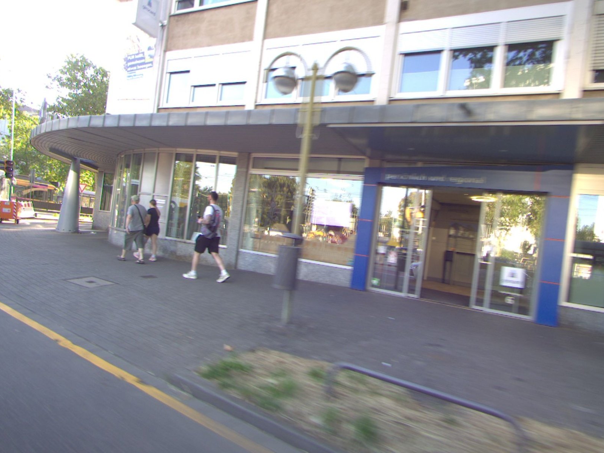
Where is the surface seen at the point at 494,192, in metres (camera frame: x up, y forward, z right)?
(0.67, 7.38, 3.94)

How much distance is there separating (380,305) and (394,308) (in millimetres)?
280

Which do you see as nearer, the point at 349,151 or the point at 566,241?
the point at 566,241

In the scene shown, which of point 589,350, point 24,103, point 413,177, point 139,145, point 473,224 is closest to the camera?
point 589,350

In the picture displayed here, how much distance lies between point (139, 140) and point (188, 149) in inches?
49.8

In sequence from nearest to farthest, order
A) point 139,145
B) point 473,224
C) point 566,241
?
point 566,241 < point 139,145 < point 473,224

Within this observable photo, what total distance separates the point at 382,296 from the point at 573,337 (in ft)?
11.4

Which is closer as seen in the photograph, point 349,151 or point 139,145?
point 349,151

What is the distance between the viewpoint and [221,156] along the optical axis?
1037 centimetres

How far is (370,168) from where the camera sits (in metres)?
8.47

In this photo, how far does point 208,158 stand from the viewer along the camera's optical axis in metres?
11.1

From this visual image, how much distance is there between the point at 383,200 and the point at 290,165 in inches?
112

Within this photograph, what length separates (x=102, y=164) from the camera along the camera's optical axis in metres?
17.1

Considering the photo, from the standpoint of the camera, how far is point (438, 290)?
10.2 meters

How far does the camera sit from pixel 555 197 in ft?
21.6

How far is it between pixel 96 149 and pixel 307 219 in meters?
8.00

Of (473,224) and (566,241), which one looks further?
(473,224)

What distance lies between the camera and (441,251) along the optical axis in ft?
41.9

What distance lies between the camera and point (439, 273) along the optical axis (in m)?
12.7

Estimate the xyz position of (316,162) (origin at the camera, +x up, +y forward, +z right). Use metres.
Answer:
(1.60, 9.78, 0.39)

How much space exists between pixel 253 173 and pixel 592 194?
7.52 metres

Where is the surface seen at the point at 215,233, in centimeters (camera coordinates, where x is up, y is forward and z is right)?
(-14, 798, -180)

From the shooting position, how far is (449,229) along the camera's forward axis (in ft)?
41.5
